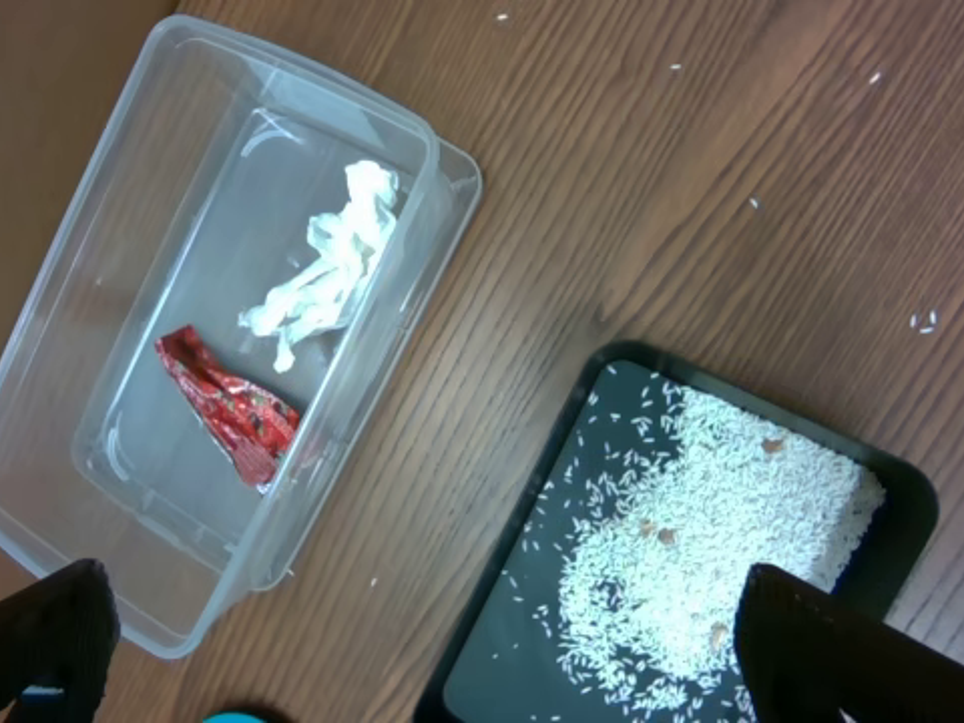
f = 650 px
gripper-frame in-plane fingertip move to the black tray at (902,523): Right 10.0 in, then down 5.9 in.
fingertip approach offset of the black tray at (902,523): 8.1 in.
